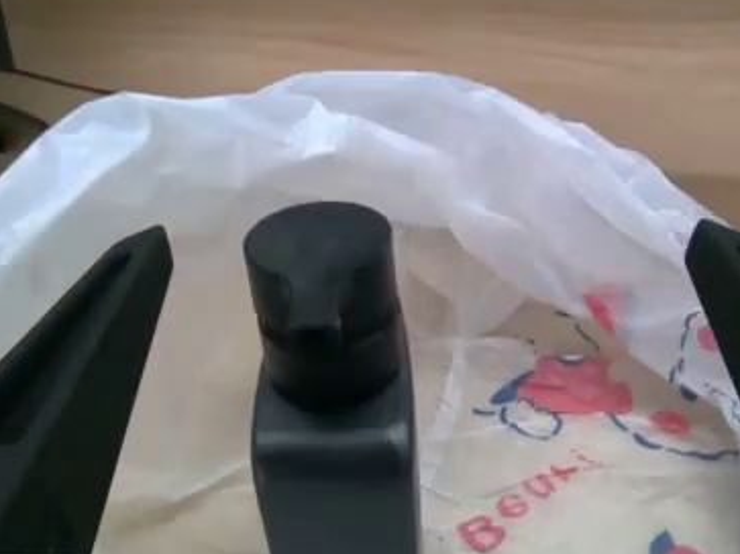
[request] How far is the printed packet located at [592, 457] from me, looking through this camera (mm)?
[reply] around 258 mm
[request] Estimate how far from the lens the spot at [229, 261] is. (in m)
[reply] around 0.230 m
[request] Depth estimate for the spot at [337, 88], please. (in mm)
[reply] around 249 mm
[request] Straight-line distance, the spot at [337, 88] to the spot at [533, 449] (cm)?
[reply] around 16.0 cm
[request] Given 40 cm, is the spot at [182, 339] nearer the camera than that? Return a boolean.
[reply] true
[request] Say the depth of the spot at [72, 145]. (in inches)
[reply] around 7.2 in
